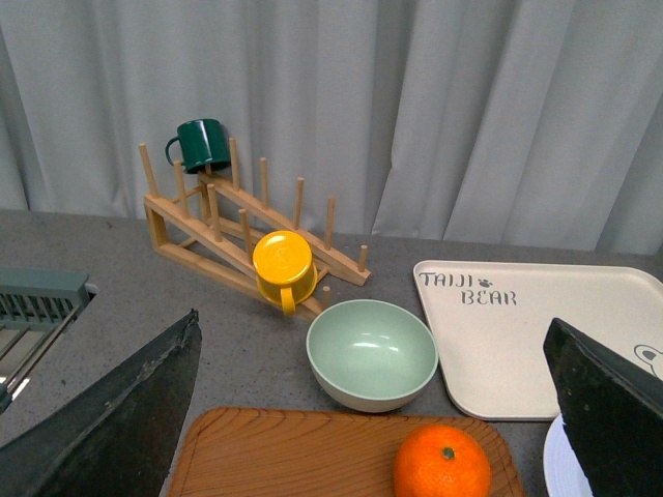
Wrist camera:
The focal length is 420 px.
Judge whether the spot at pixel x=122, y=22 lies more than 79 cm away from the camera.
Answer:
nope
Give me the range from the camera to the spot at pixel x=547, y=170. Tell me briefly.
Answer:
The spot at pixel x=547, y=170 sits 64.8 cm from the camera.
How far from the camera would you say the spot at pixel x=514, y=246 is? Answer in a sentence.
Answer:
The distance between the lens and the spot at pixel x=514, y=246 is 72.5 cm.
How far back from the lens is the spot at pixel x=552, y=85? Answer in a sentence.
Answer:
The camera sees the spot at pixel x=552, y=85 at a depth of 58.1 cm.
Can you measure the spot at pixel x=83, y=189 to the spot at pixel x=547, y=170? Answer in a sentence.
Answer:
Measured in 3D, the distance from the spot at pixel x=83, y=189 to the spot at pixel x=547, y=170 is 76.6 cm.
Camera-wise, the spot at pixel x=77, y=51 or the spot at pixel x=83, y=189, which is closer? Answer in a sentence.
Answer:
Between the spot at pixel x=77, y=51 and the spot at pixel x=83, y=189, the one more in the foreground is the spot at pixel x=77, y=51.
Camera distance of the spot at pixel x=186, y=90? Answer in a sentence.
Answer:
The camera is separated from the spot at pixel x=186, y=90 by 61.0 cm.
